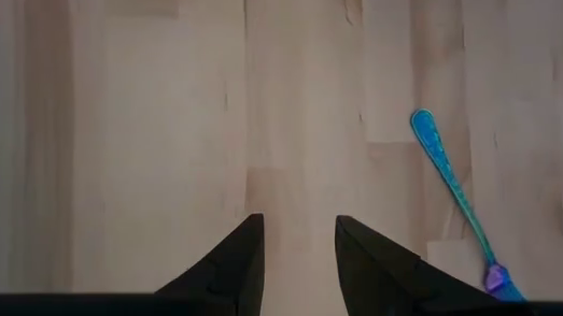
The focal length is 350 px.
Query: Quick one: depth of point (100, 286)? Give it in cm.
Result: Looks like 21.2 cm.
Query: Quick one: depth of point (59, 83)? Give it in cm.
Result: Looks like 21.9 cm.
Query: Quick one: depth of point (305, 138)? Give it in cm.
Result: Looks like 25.3 cm.
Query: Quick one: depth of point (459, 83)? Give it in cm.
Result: Looks like 28.9 cm.
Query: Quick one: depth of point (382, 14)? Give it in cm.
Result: Looks like 27.9 cm.
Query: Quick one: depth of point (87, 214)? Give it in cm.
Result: Looks like 21.4 cm.
